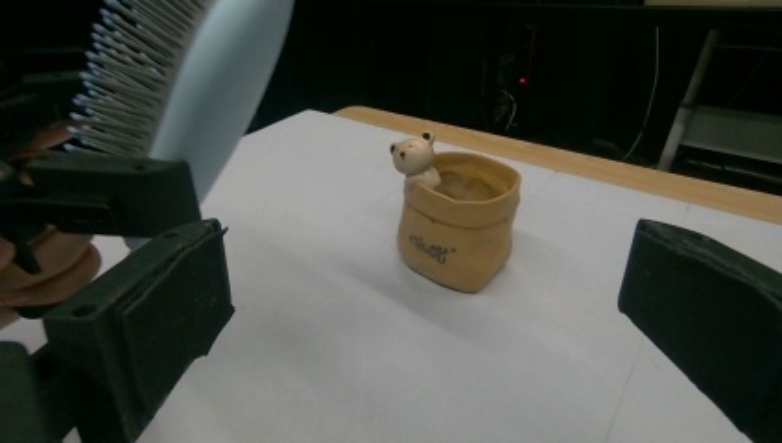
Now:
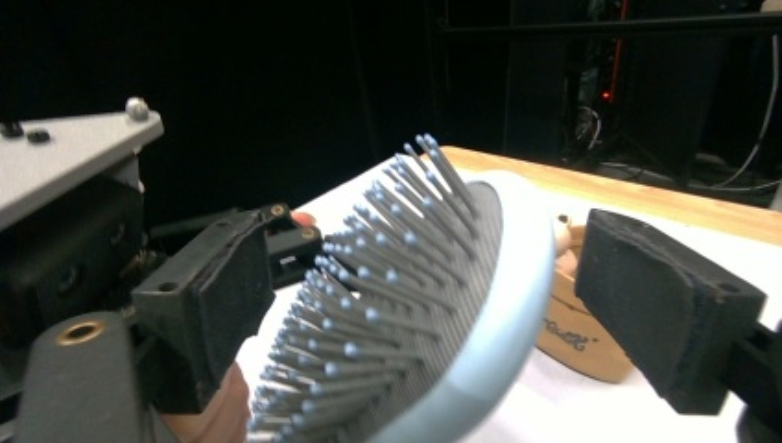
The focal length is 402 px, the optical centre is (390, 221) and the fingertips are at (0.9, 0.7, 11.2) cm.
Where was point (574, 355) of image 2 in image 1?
[437, 268]
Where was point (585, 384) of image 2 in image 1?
[446, 296]
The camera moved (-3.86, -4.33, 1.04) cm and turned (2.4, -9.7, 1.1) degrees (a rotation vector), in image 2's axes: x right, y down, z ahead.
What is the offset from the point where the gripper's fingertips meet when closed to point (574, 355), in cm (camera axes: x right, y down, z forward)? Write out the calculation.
Same point in image 1: (437, 268)
Lens distortion: small
Without the rotation = (437, 268) rotated by (-2.4, 9.7, -1.1) degrees = (510, 286)
Shift in y = 286 - 355 = -69 px
Pixels from centre = 286 - 221 = 65 px
Depth = (focal length · move down - pixels from centre · move ahead) / shift = (402 · (-4.33) - 65 · 1.04) / (-69) = (-1740.66 - 67.6) / (-69) = -1808.26 / (-69) = 26.2 cm
Right of the camera = (x - centre x) · depth / focal length = (574 - 390) · 26.2 / 402 = 12.0 cm
Down from the camera = (y - centre y) · depth / focal length = (355 - 221) · 26.2 / 402 = 8.7 cm
From the fingertips = (right, down, depth) - fingertips = (12.0, 8.7, 26.2) - (0.9, 0.7, 11.2) = (11.1, 8.0, 15.0) cm
Between the fingers? no
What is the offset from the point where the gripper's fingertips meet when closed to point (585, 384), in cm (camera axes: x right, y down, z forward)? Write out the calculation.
Same point in image 1: (446, 296)
Lens distortion: small
Without the rotation = (446, 296) rotated by (-2.4, 9.7, -1.1) degrees = (520, 315)
Shift in y = 315 - 384 = -69 px
Pixels from centre = 315 - 221 = 94 px
Depth = (focal length · move down - pixels from centre · move ahead) / shift = (402 · (-4.33) - 94 · 1.04) / (-69) = (-1740.66 - 97.76) / (-69) = -1838.42 / (-69) = 26.6 cm
Right of the camera ≈ 13.1 cm
Down from the camera ≈ 11.0 cm
From the fingertips = (right, down, depth) - fingertips = (13.1, 11.0, 26.6) - (0.9, 0.7, 11.2) = (12.2, 10.3, 15.4) cm
Between the fingers? no
